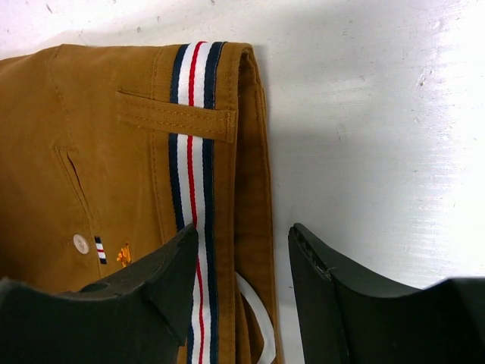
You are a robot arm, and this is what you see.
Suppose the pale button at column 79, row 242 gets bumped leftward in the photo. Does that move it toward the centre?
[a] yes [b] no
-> [b]
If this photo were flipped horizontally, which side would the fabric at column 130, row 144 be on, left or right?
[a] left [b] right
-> [b]
